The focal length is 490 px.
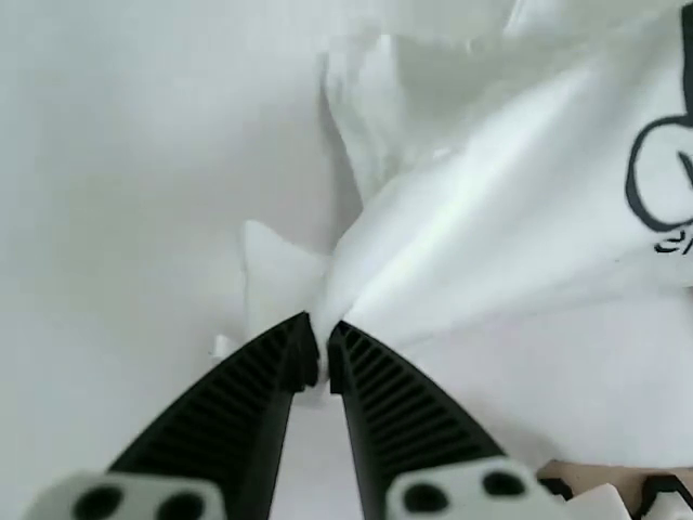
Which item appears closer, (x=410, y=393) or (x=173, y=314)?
(x=410, y=393)

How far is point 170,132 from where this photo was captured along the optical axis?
27.5 cm

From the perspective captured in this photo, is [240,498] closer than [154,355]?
Yes

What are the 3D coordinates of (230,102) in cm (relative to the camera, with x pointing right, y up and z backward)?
(-6.3, 8.5, -26.5)

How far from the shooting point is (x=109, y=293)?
30.2 centimetres

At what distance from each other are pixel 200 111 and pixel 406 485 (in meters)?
0.244

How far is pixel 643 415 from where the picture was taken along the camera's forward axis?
245 mm

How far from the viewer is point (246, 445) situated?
0.286 ft

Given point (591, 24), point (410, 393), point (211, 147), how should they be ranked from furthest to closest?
point (211, 147) → point (591, 24) → point (410, 393)

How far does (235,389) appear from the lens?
0.102 meters

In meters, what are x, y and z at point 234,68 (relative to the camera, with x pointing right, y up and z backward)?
(-0.059, 0.102, -0.261)

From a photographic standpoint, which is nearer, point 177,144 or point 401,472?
point 401,472

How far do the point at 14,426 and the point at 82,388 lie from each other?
0.217 feet

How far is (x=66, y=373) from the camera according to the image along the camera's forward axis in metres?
0.319

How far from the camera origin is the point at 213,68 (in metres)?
0.263

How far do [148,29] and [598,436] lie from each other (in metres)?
0.321

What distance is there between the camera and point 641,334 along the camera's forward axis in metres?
0.240

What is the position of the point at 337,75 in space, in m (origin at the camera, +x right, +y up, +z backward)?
(-0.005, 0.095, -0.251)

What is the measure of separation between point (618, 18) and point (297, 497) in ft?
0.993

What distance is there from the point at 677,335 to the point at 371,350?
195mm

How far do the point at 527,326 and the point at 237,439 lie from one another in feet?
0.648

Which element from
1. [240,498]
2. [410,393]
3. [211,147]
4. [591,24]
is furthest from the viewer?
[211,147]

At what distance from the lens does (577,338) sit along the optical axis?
0.247m
